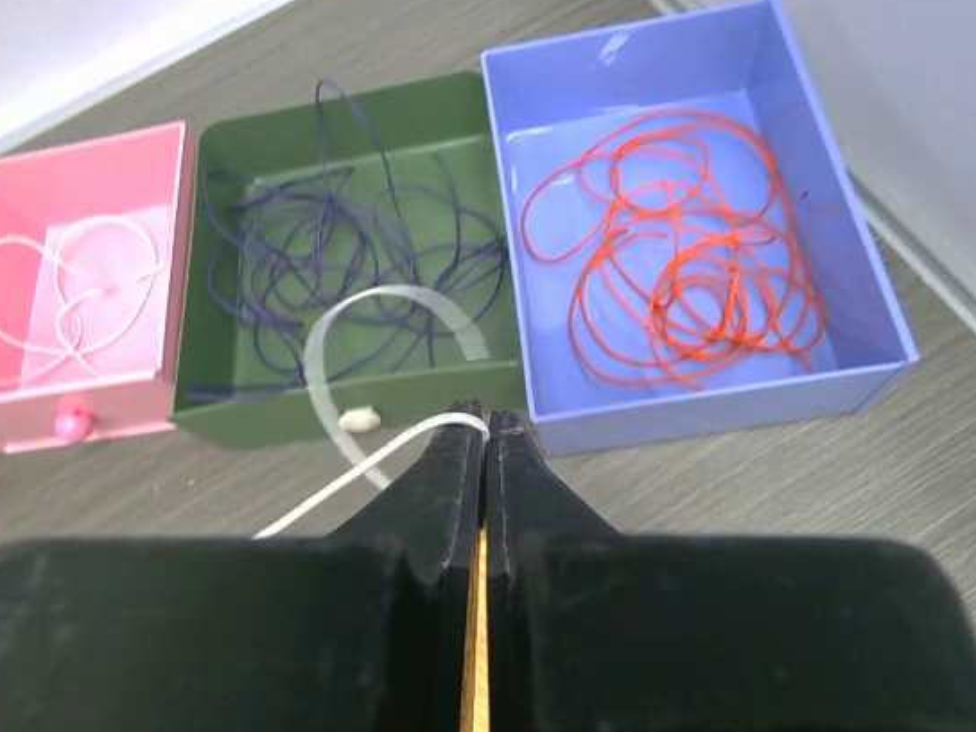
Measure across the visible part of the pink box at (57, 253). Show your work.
Real size ≈ 18.4 cm
Endpoints: (42, 447), (66, 146)
Apparent size = √((66 − 42)² + (447 − 146)²) = 302 px
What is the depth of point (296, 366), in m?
0.42
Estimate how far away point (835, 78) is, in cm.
43.6
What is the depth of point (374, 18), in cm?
53.1
